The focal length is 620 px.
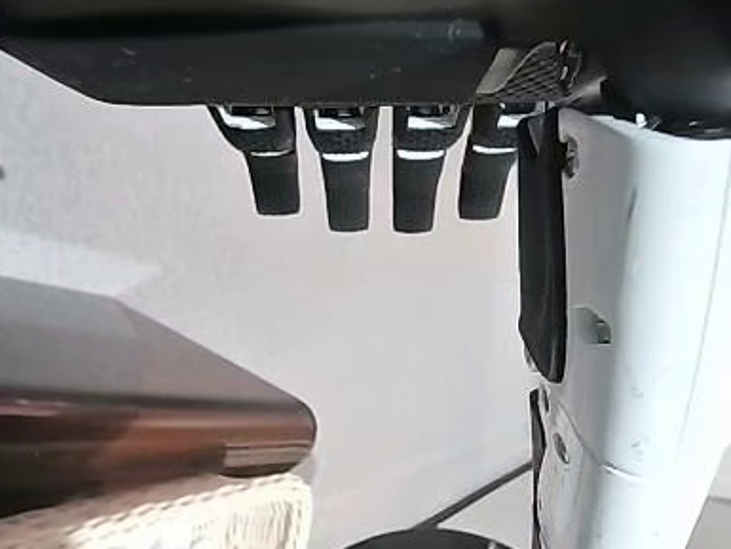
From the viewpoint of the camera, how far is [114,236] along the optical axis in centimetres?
67.6

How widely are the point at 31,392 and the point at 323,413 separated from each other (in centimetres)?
66.8

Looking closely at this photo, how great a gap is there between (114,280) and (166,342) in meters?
0.17

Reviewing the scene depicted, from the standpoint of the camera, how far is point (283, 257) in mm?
866

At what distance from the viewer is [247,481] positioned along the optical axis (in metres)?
0.37

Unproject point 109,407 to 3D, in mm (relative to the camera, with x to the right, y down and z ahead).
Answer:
(-145, 75, 354)

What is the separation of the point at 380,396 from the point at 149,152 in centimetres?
58.5

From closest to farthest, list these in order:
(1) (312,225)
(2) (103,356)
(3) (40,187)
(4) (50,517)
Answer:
(4) (50,517), (2) (103,356), (3) (40,187), (1) (312,225)

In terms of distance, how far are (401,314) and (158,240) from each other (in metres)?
0.49

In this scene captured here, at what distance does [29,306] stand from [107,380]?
0.21 m

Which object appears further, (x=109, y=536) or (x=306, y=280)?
(x=306, y=280)

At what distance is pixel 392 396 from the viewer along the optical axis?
1.10 m

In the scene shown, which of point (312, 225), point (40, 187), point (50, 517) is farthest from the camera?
point (312, 225)

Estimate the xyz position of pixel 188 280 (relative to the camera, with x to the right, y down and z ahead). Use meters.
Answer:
(-0.216, 0.006, 0.757)

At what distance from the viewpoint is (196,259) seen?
2.491 ft

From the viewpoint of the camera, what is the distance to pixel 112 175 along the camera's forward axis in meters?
0.66

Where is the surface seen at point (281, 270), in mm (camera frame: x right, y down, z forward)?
(-119, -6, 867)

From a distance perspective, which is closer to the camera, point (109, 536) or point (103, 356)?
point (109, 536)

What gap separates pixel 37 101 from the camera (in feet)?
1.95

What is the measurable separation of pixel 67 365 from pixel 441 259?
839mm

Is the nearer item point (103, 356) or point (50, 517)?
point (50, 517)

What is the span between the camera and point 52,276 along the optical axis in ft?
2.09

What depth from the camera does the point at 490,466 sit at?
1430 millimetres
